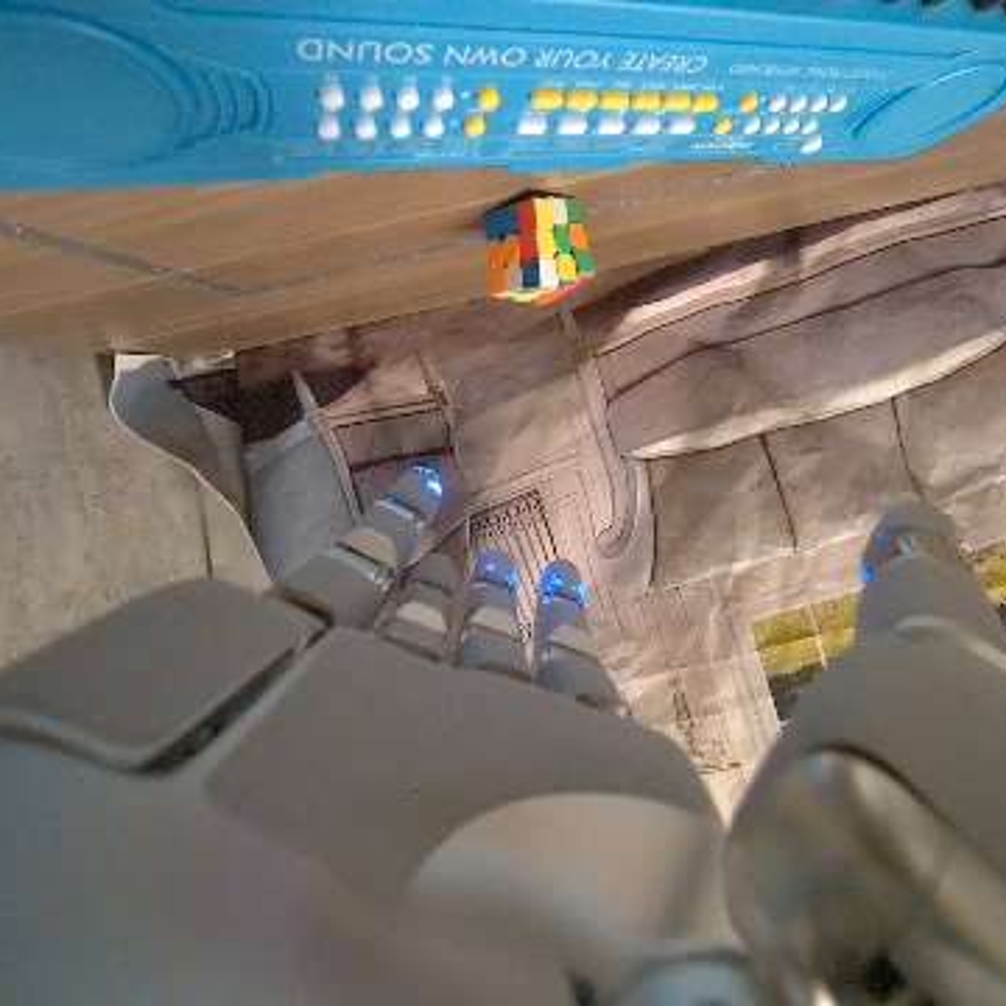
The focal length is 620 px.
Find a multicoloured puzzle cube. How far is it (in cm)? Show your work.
Pixel: (537, 241)
Opposite edges: (491, 260), (586, 238)
Apparent span = √((586 - 491)² + (260 - 238)²) = 98 px
True span ≈ 7.3 cm
Depth = focal length · true span / apparent span = 620 · 7.3 / 98 = 46.2 cm
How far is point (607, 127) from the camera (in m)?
0.23
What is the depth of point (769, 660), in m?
0.80
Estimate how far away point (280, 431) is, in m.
0.80
